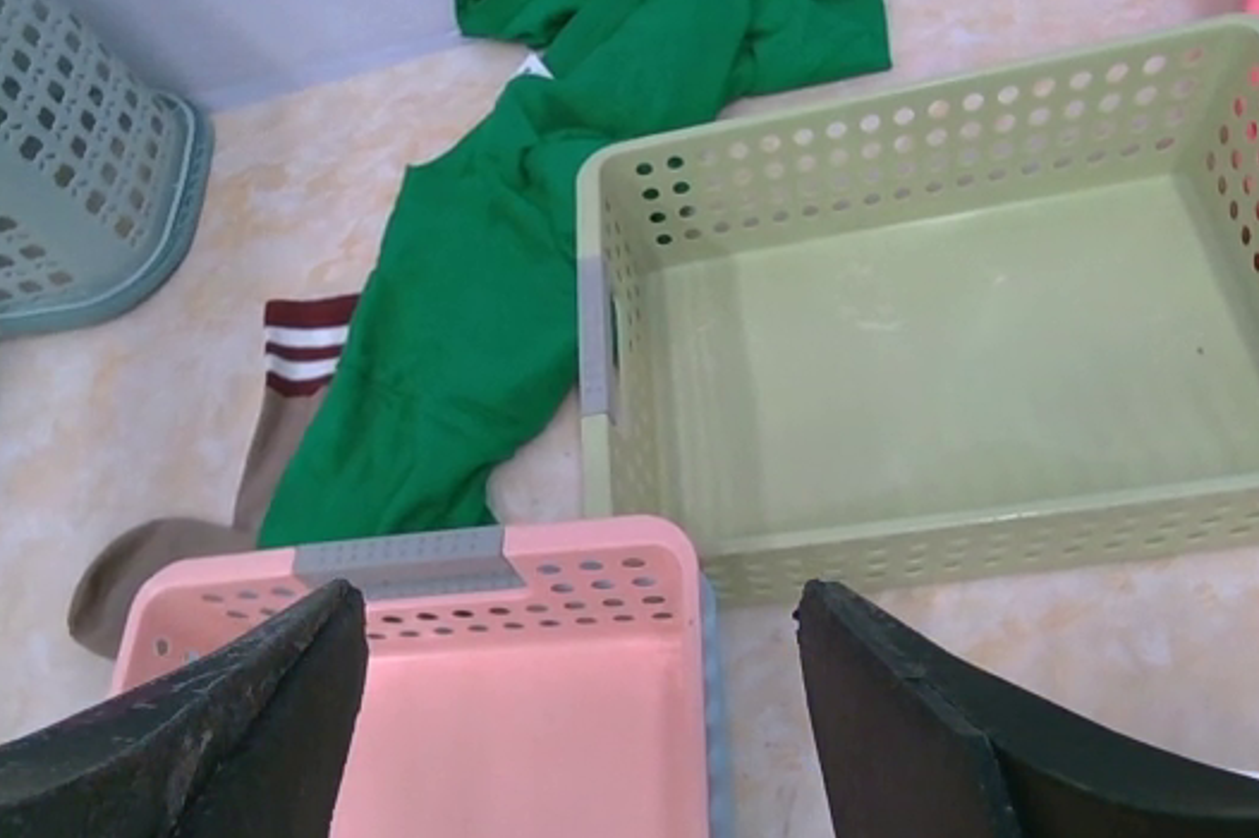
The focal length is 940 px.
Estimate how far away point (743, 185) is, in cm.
44.7
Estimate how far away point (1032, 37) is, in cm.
50.8
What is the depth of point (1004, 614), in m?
0.376
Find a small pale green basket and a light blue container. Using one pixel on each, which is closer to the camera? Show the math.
Small pale green basket: pixel (1006, 319), depth: about 43.1 cm
Light blue container: pixel (22, 183), depth: about 52.2 cm
Comparison: 43.1 < 52.2
Closer to the camera: small pale green basket
